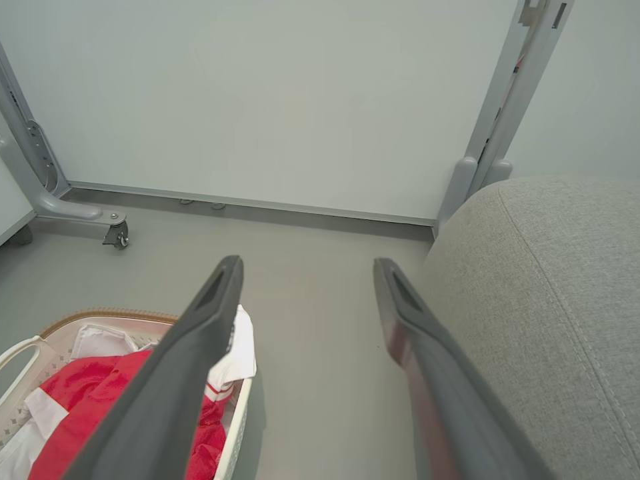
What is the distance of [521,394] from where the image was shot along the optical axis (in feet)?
0.833

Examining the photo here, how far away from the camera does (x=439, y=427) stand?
64mm

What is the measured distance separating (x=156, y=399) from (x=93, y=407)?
40.1 centimetres

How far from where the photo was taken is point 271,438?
0.467 metres

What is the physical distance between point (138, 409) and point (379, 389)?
537mm

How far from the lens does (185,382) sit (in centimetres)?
6.8

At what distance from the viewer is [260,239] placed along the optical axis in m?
0.792

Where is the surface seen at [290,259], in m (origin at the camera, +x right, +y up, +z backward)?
(-0.068, -0.045, -0.744)

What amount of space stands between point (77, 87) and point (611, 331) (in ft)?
2.939

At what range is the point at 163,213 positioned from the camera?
84.1 cm

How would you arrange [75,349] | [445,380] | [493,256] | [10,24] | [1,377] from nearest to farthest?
[445,380]
[493,256]
[75,349]
[1,377]
[10,24]

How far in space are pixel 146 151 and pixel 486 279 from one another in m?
0.719

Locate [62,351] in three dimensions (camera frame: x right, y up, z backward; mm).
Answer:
(-355, -154, -419)

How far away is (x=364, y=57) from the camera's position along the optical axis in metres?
0.566

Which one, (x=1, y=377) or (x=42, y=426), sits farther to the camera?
(x=1, y=377)

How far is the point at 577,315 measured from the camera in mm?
256

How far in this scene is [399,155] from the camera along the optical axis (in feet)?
2.213

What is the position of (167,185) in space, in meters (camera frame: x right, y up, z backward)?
(-0.373, 0.134, -0.772)

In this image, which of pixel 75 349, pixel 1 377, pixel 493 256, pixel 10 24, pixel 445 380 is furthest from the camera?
pixel 10 24

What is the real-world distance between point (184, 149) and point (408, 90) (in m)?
0.478

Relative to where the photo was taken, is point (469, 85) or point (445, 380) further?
point (469, 85)

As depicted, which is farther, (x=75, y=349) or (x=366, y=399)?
(x=366, y=399)

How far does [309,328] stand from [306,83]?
453 millimetres
